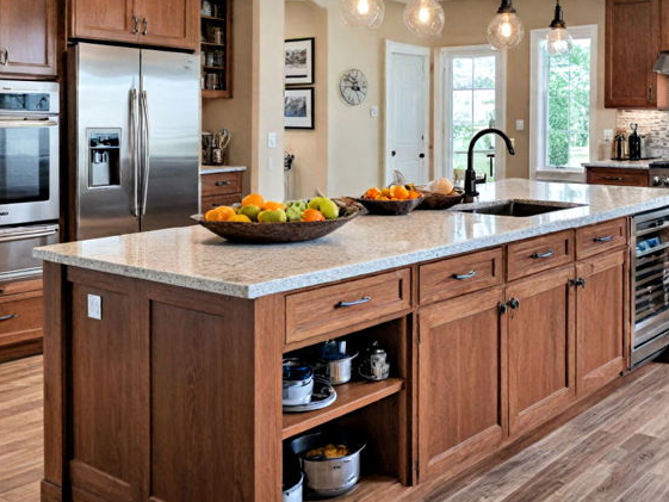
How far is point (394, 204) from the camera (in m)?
3.439
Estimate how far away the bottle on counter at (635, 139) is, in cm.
706.1
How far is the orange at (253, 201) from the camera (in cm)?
277.5
